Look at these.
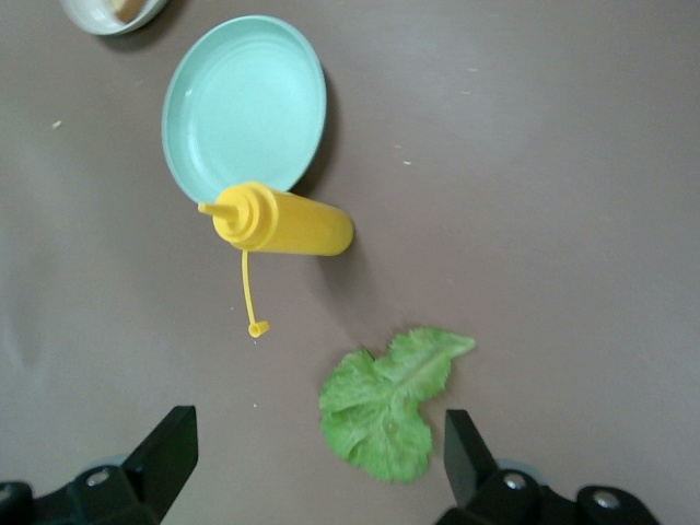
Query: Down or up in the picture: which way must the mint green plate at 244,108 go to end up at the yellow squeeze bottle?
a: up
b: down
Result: b
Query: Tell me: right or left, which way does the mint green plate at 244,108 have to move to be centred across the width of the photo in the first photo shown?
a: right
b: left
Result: a
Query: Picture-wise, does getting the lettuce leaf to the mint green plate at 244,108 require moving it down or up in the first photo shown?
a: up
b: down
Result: a
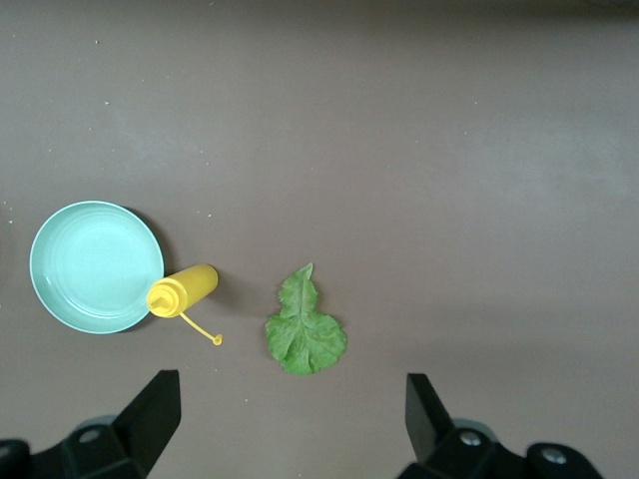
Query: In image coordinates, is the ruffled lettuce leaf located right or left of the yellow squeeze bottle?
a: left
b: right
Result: b
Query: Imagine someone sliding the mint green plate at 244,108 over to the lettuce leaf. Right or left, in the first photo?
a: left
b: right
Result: b
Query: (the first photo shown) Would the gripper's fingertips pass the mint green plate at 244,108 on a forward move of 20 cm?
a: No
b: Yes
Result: a
